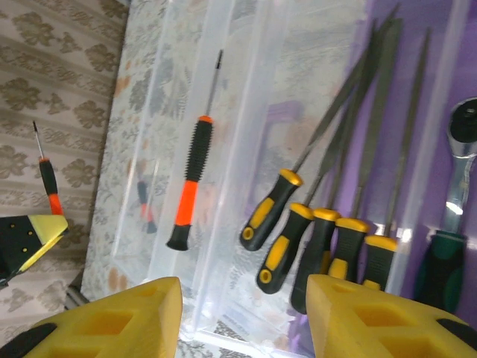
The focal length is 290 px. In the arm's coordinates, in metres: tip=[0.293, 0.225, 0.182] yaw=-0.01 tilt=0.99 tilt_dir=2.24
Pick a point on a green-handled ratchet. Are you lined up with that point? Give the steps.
Green-handled ratchet: pixel (447, 254)
Where the gripper would land, going straight down: (352, 276)
Error right in the picture ≈ 0.031 m
Error up in the picture ≈ 0.010 m
Picture right, in the arm's axes = (cos(yaw), sin(yaw)) = (cos(-0.01), sin(-0.01)) = (1.000, -0.010)
Picture up, in the arm's axes = (-sin(yaw), cos(yaw)) = (0.010, 1.000)
Move = error right × picture right + error up × picture up = 0.031 × (1.000, -0.010) + 0.010 × (0.010, 1.000) = (0.031, 0.010) m
Target = tip + move = (0.293, 0.225) + (0.031, 0.010) = (0.324, 0.235) m
Length of the move = √(0.031² + 0.010²) = 0.033 m
Lined up (within 0.02 m)? 0.033 ≥ 0.02, so no
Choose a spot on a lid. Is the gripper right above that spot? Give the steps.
Lid: pixel (246, 112)
Where the gripper would land, going straight down: (352, 276)
Error right in the picture ≈ -0.031 m
Error up in the picture ≈ 0.089 m
Picture right, in the arm's axes = (cos(yaw), sin(yaw)) = (cos(-0.01), sin(-0.01)) = (1.000, -0.010)
Picture up, in the arm's axes = (-sin(yaw), cos(yaw)) = (0.010, 1.000)
Move = error right × picture right + error up × picture up = -0.031 × (1.000, -0.010) + 0.089 × (0.010, 1.000) = (-0.030, 0.089) m
Target = tip + move = (0.293, 0.225) + (-0.030, 0.089) = (0.263, 0.314) m
Length of the move = √((-0.030)² + 0.089²) = 0.094 m
Lined up (within 0.02 m)? 0.094 ≥ 0.02, so no
